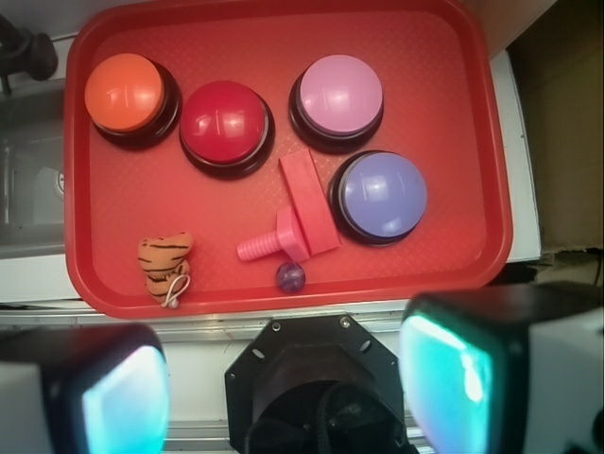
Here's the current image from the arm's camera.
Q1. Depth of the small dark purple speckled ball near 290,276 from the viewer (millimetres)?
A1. About 263 mm

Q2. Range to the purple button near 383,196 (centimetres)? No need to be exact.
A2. About 25 cm

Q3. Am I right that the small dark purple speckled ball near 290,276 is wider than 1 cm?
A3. Yes

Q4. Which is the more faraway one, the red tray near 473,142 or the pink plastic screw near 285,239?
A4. The red tray

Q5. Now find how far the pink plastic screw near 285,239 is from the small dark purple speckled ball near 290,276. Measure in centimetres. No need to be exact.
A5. About 4 cm

